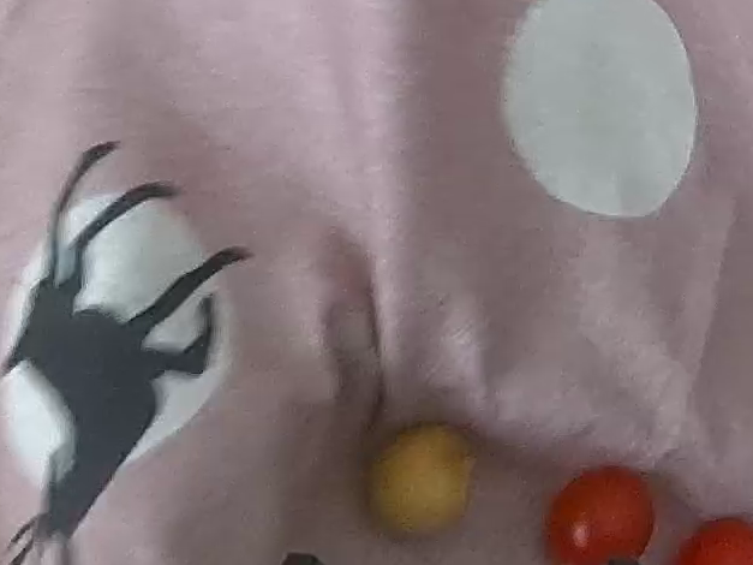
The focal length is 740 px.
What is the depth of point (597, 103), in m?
0.19
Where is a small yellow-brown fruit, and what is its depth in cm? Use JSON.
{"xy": [419, 479], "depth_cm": 17.7}
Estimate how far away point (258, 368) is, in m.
0.15
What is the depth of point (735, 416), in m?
0.20
